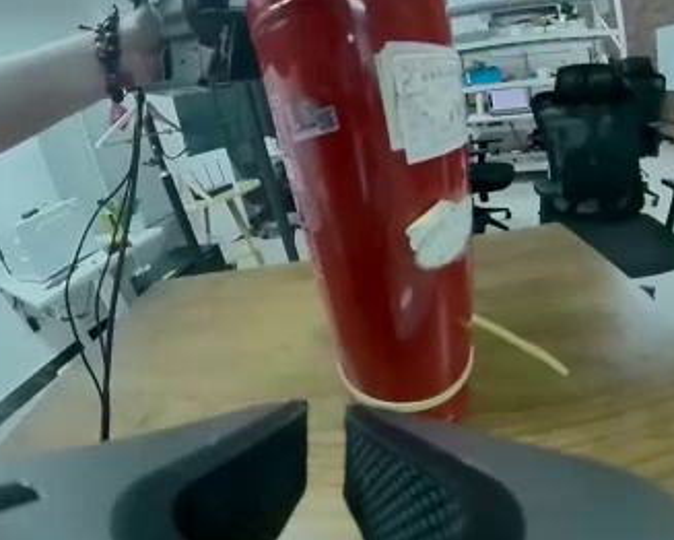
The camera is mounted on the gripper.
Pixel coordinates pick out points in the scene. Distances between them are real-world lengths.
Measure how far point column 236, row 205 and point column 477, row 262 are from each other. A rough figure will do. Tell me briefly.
Somewhere around 70 inches.

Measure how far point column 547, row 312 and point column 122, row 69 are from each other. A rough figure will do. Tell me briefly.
Somewhere around 22 inches.

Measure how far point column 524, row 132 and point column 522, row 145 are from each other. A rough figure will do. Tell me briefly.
Somewhere around 5 inches.

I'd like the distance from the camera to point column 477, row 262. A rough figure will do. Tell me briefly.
Estimated at 21 inches.

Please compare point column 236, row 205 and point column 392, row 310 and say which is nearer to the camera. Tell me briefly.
Point column 392, row 310.

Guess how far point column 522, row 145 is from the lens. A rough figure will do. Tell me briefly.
About 111 inches from the camera.

